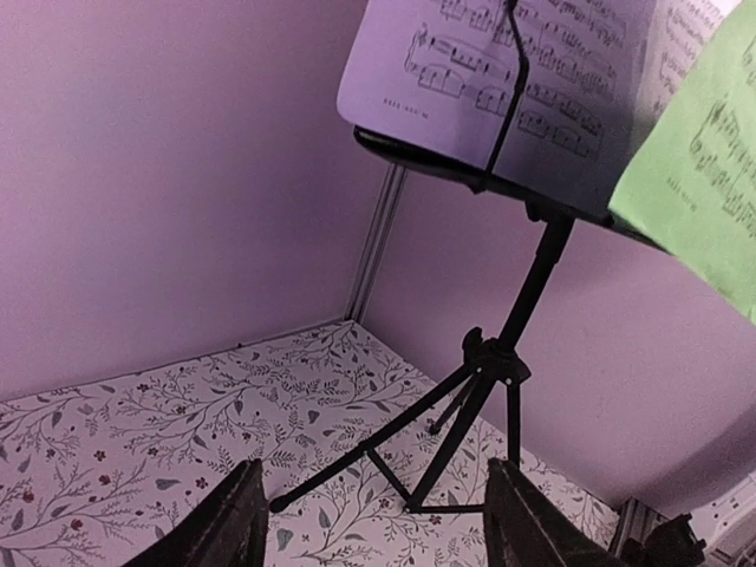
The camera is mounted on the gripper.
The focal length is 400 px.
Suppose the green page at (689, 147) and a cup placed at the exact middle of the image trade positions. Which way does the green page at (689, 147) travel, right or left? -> Left
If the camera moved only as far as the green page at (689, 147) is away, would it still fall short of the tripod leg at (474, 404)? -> Yes
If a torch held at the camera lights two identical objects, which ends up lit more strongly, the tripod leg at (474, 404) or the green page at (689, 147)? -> The green page
